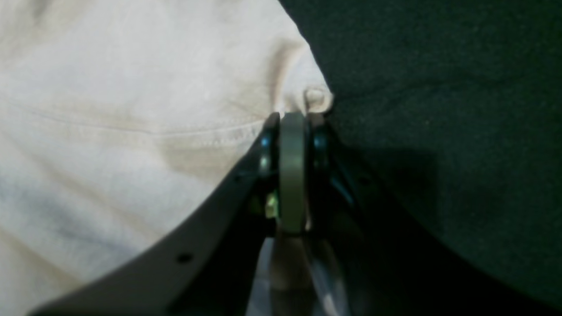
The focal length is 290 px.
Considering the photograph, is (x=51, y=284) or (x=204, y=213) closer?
(x=204, y=213)

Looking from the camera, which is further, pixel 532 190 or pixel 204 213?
pixel 532 190

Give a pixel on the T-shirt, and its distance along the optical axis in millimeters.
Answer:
(96, 99), 132 millimeters

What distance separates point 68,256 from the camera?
0.143m

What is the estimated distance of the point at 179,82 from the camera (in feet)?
0.397

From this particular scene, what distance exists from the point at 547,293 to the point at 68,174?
212 mm

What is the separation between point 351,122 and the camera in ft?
0.382

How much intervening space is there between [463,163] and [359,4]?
2.97 inches

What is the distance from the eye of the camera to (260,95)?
115 millimetres

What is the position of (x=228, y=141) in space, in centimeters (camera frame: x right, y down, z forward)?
(-2.1, -0.7, 11.8)

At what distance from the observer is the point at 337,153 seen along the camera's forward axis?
0.091 meters

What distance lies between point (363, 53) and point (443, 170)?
0.187 ft

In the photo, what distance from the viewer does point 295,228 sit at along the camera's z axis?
0.310 feet

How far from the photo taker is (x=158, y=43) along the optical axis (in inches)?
4.97

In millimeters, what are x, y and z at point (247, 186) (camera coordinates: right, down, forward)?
(-9, 8, 82)

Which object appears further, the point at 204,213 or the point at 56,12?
the point at 56,12

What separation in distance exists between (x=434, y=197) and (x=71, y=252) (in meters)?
0.167

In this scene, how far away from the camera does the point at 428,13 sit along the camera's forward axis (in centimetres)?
10.7
